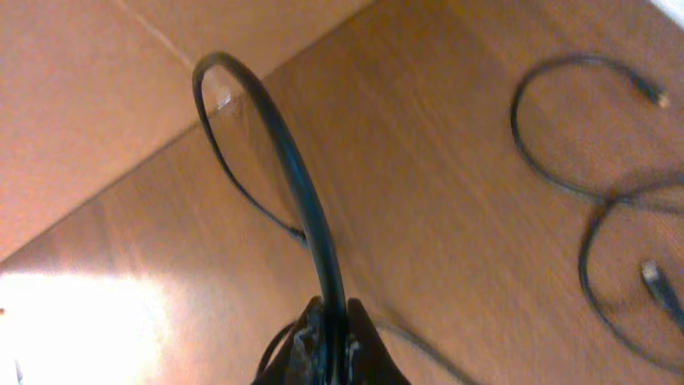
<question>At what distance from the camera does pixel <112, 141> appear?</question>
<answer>383 millimeters</answer>
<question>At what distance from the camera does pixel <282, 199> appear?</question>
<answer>390 millimeters</answer>
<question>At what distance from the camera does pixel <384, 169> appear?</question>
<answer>373 millimeters</answer>
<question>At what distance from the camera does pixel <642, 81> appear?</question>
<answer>335 millimeters</answer>
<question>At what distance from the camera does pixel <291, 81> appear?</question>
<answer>421 millimeters</answer>
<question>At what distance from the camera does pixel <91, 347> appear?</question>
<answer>403 millimeters</answer>
